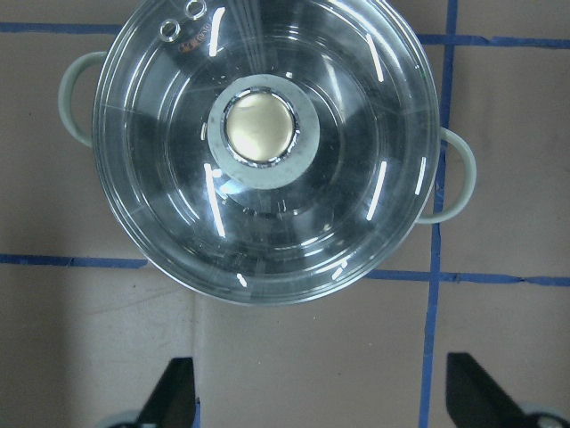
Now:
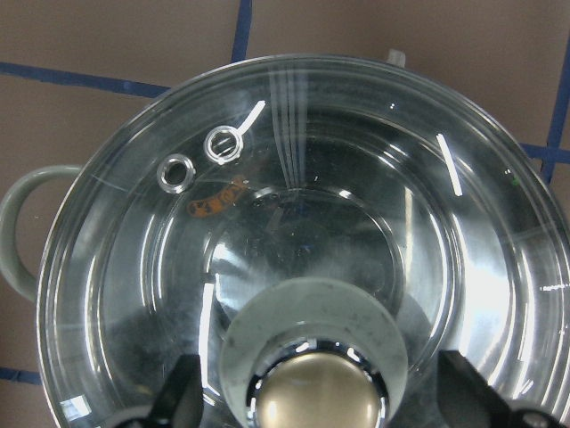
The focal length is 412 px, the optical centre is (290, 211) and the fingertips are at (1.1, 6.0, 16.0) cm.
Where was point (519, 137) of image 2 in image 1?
[423, 29]
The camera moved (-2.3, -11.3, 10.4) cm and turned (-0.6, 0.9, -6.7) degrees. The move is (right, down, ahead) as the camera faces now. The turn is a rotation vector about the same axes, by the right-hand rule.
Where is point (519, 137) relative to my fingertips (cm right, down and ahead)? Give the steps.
Same point in image 1: (423, 29)
Lens distortion: small
Without the rotation = (423, 29) rotated by (0.6, -0.9, 6.7) degrees = (437, 41)
Shift in y = 41 - 137 = -96 px
Pixels from centre = 41 - 211 = -170 px
Depth = (focal length * move down - pixels from centre * move ahead) / shift = (412 * (-11.3) - (-170) * 10.4) / (-96) = (-4655.6 - (-1768)) / (-96) = -2887.6 / (-96) = 30.1 cm
Right of the camera = (x - centre x) * depth / focal length = (519 - 290) * 30.1 / 412 = 16.7 cm
Down from the camera = (y - centre y) * depth / focal length = (137 - 211) * 30.1 / 412 = -5.4 cm
Offset = (right, down, depth) - fingertips = (16.7, -5.4, 30.1) - (1.1, 6.0, 16.0) = (15.6, -11.4, 14.1) cm
Is that point where the fingertips would close? no
